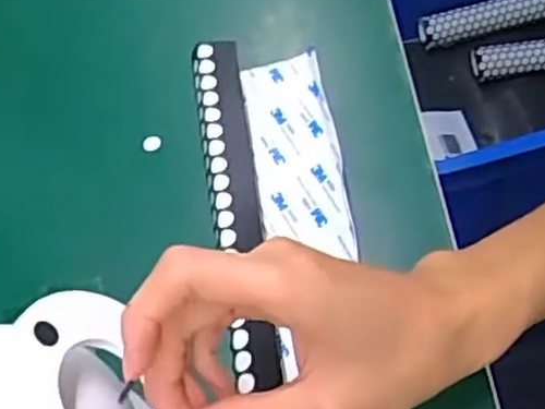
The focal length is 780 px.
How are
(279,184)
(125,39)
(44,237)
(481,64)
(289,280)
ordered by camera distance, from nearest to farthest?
(289,280) < (279,184) < (125,39) < (44,237) < (481,64)

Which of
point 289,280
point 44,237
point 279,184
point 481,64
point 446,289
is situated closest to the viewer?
point 289,280

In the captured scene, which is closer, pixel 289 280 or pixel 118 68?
pixel 289 280

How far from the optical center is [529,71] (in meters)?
0.962

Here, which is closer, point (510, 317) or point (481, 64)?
point (510, 317)

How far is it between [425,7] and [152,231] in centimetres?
48.4

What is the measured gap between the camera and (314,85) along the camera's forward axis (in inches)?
18.71

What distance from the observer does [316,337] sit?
0.278 m

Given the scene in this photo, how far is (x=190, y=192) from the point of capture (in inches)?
29.57

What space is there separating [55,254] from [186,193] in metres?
0.133

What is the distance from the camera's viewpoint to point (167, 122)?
718mm

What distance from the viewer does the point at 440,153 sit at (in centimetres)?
95.6

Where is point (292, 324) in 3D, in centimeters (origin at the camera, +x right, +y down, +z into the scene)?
(0.7, 4.2, 27.6)

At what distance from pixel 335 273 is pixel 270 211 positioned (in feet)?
0.519

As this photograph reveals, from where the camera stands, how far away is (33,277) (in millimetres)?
740

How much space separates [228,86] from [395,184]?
0.110 m

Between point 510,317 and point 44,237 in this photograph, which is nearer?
point 510,317

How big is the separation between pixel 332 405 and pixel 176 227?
0.491m

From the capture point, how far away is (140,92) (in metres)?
0.699

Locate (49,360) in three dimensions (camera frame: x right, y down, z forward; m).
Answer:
(-0.079, 0.055, 0.282)

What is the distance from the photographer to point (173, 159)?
0.736m

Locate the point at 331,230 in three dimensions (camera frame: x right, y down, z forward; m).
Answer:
(0.032, 0.014, 0.424)

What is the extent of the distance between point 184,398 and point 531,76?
0.797 metres
